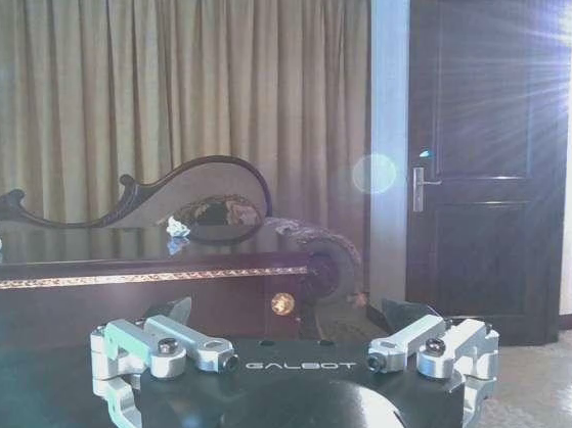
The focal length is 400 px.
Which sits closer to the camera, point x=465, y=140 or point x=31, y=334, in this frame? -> Point x=31, y=334
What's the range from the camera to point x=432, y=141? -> Around 2.16 m
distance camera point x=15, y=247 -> Around 0.74 m
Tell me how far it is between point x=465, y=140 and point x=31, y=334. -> Around 2.14 m
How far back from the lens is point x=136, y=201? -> Around 2.19 m
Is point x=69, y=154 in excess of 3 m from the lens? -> Nope
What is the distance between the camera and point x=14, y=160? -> Around 2.45 m
